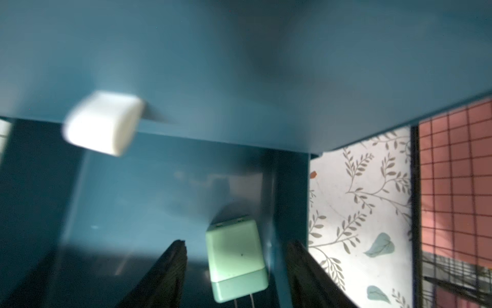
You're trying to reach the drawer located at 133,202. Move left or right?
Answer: Left
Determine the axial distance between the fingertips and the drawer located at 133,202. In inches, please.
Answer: 2.1 inches
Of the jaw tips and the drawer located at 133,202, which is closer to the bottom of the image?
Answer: The jaw tips
